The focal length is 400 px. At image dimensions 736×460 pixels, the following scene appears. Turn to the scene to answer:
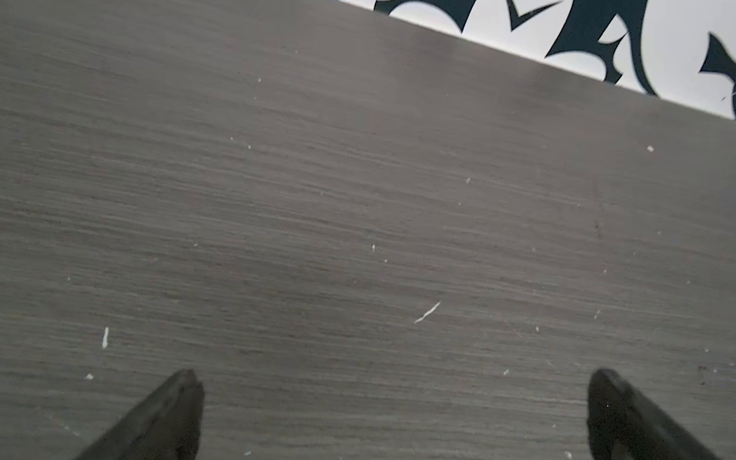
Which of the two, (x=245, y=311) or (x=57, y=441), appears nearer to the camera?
(x=57, y=441)

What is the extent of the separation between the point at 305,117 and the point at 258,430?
22.1 centimetres

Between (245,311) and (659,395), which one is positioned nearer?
(245,311)

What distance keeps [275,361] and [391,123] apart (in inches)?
8.47

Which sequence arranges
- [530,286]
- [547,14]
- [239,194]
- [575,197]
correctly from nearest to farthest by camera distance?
[239,194] < [530,286] < [575,197] < [547,14]

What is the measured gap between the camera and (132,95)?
31.3 cm

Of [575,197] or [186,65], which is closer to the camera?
[186,65]

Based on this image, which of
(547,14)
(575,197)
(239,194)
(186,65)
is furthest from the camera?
(547,14)

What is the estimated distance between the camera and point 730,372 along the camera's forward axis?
12.50 inches

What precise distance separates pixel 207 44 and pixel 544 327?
365 mm

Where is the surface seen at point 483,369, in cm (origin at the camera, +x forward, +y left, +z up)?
(27.3, -7.7, -8.2)

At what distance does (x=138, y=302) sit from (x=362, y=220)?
0.148m

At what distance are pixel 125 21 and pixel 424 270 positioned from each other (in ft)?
1.093

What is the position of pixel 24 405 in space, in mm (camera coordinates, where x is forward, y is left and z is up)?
(214, 162, -75)

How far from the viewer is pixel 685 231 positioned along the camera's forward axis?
0.386 meters

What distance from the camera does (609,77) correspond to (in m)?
0.535

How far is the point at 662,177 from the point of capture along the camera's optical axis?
1.388 ft

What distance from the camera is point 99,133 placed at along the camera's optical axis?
0.290m

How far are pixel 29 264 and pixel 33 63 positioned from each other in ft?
0.540

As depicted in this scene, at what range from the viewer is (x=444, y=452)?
24.5 centimetres

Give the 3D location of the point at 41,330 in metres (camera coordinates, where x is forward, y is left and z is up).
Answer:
(0.229, 0.169, -0.046)

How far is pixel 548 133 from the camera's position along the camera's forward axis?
1.361 feet

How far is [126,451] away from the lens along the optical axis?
79 millimetres
